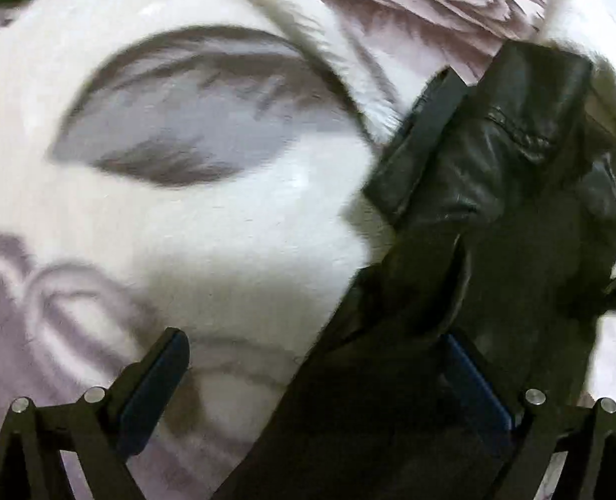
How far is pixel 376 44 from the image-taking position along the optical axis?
193 millimetres

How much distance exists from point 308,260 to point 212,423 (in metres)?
0.10

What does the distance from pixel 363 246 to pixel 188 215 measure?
0.316 ft

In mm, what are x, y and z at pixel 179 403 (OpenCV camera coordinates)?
(-69, 84, 141)

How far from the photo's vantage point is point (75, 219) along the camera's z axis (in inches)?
5.37

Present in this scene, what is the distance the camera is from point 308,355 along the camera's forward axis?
15.5 centimetres

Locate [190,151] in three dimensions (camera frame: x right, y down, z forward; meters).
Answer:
(-0.065, -0.055, 0.155)

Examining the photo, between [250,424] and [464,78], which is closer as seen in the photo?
[250,424]

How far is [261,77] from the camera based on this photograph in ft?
0.56

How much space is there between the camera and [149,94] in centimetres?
15.3

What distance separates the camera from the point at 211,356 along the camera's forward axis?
0.15m

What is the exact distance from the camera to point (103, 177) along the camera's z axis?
0.14 metres

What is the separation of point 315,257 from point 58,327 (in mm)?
159

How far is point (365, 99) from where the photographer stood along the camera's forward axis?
0.543 feet

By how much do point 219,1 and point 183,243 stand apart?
18.8 cm

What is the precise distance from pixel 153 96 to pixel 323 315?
0.17m

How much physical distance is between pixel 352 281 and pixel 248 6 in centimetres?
21.1

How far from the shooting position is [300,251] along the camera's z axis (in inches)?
6.35

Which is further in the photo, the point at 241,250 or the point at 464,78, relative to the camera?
the point at 464,78

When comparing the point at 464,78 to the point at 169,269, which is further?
the point at 464,78

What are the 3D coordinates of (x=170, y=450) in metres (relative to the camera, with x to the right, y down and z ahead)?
(-0.081, 0.119, 0.139)
